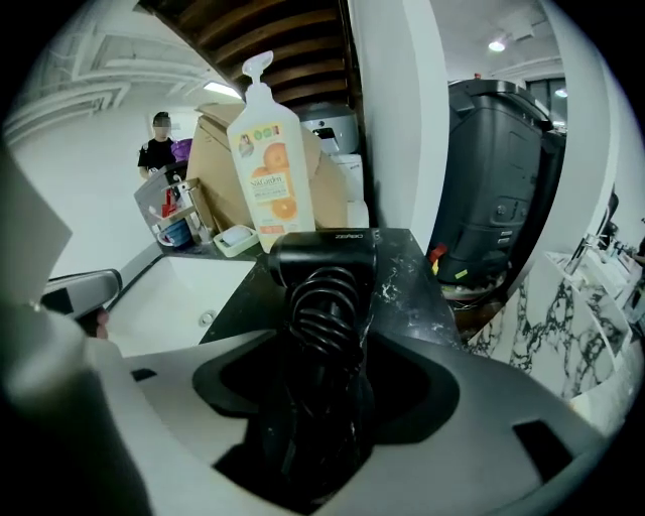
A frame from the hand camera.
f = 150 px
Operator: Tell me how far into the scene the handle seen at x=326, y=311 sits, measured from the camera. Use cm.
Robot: 11.6 centimeters
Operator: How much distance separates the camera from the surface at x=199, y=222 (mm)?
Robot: 321 millimeters
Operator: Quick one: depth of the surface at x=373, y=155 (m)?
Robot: 1.197 meters
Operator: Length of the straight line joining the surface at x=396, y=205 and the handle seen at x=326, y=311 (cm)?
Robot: 72.4 centimeters
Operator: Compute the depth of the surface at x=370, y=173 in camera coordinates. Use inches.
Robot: 57.1 inches
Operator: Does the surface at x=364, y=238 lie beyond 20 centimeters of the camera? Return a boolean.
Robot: False
